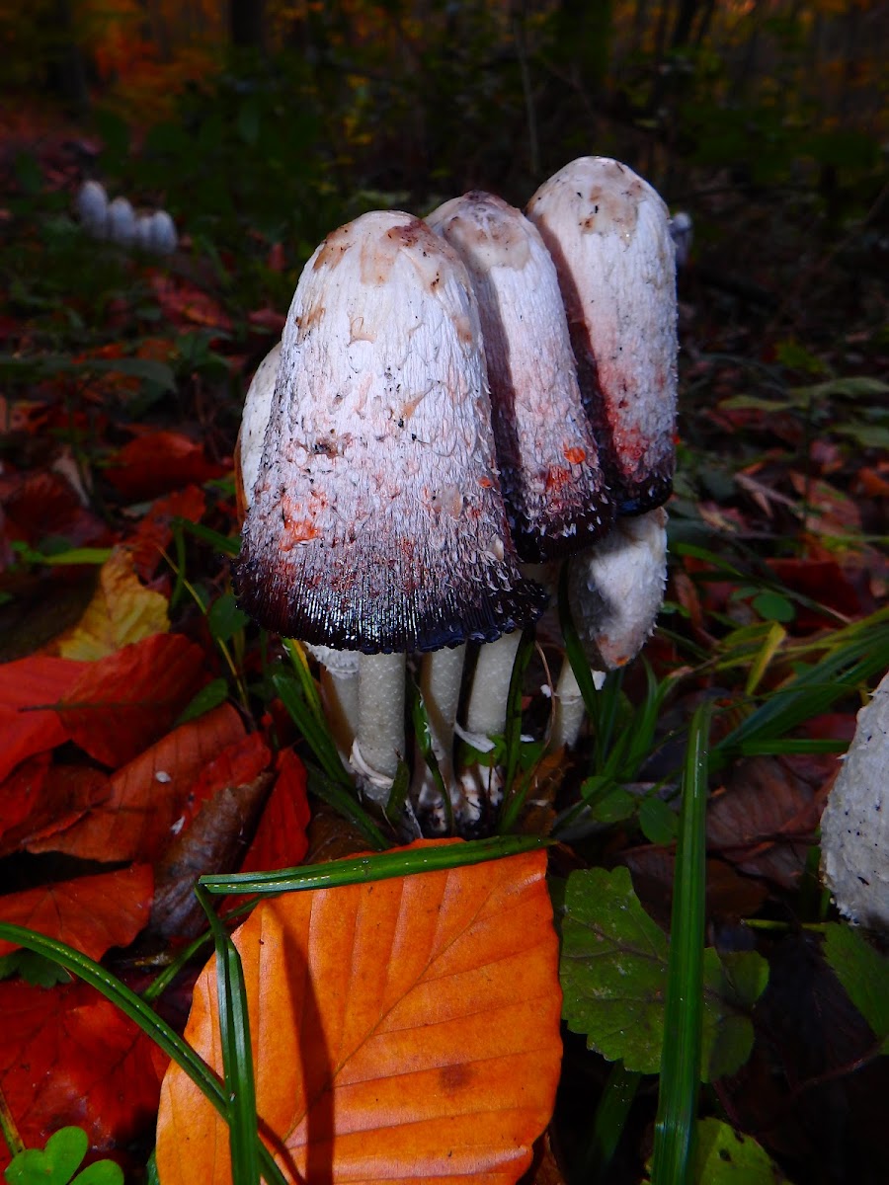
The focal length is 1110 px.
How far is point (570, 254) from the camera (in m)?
0.230
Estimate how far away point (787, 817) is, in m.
0.291
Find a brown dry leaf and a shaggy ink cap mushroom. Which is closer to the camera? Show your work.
Brown dry leaf: pixel (149, 794), depth: about 27.3 cm
Shaggy ink cap mushroom: pixel (380, 456), depth: about 20.1 cm
Comparison: 20.1 < 27.3
Closer: shaggy ink cap mushroom
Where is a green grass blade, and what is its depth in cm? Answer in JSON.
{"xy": [374, 866], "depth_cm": 21.3}
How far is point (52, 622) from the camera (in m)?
0.328
